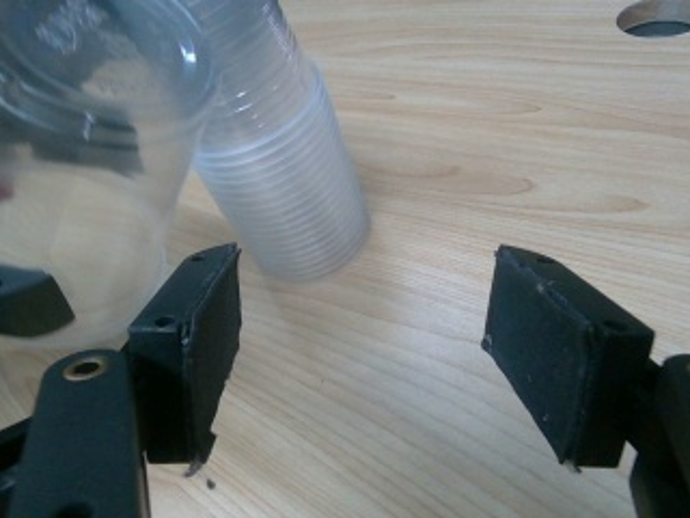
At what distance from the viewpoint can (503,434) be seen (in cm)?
18.0

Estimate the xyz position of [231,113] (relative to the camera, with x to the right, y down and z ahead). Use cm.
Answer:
(-4.3, -5.5, 17.5)

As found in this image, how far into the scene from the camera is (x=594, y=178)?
0.803ft

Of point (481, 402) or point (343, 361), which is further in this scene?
point (343, 361)

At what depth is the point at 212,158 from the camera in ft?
0.623

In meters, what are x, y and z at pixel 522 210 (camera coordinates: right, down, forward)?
(0.090, -0.025, 0.244)

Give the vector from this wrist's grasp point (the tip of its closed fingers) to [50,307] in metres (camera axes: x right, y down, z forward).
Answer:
(-0.080, 0.006, 0.006)

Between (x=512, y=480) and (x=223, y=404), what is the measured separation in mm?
128

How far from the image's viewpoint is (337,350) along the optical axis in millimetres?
222

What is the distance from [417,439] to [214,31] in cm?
16.8

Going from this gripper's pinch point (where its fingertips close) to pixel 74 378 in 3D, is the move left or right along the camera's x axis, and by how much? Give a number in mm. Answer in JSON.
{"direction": "left", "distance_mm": 39}

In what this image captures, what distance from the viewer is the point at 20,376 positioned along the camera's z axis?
264 mm

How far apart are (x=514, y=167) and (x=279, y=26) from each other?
153 mm

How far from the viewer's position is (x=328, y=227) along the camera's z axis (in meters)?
0.228

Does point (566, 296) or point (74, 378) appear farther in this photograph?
point (566, 296)

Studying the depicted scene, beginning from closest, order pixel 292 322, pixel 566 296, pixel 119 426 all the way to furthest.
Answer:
pixel 119 426 < pixel 566 296 < pixel 292 322

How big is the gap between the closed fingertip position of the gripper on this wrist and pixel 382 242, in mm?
145

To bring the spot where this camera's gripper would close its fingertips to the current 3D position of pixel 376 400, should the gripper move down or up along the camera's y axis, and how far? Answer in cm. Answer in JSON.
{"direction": "down", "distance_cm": 5.4}

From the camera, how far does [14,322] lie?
115 mm

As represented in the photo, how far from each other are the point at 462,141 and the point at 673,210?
4.51 inches

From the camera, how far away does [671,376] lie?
0.221 feet

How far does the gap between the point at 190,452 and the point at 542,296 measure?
0.065 metres

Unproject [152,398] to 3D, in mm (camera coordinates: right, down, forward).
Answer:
(-29, 21, 68)

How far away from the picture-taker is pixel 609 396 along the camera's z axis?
7.4 cm

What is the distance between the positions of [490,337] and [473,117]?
0.722 ft

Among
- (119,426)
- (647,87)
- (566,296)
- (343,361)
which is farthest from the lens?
(647,87)

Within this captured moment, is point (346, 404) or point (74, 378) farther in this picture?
point (346, 404)
